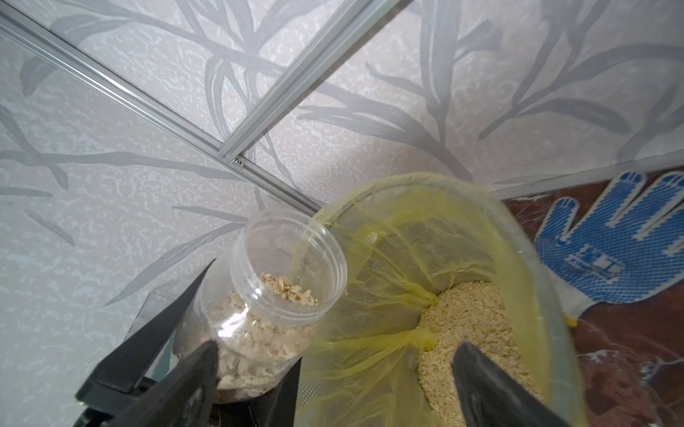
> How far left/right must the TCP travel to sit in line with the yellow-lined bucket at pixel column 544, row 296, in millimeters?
My estimate is 112mm right.
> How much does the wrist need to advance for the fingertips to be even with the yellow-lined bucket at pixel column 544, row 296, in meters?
0.035m along the approach axis.
